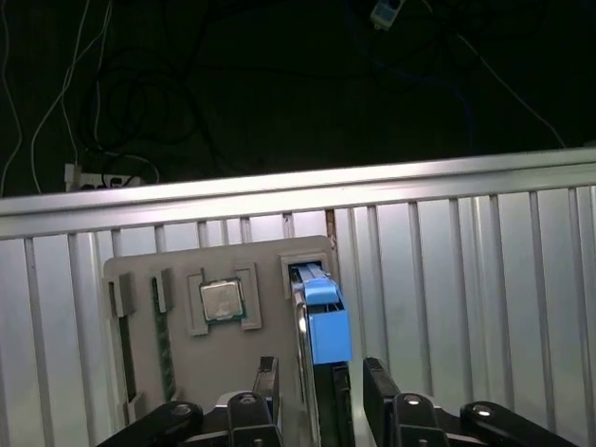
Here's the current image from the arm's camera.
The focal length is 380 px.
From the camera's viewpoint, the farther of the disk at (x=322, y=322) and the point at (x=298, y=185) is the point at (x=298, y=185).
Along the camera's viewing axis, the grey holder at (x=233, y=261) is 33.9 cm out.
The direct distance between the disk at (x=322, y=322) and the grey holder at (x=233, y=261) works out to 16.4 cm.
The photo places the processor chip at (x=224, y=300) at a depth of 32.8 cm.
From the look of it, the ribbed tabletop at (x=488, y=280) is 36.0 cm from the camera.
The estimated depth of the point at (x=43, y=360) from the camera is 34.1 cm.
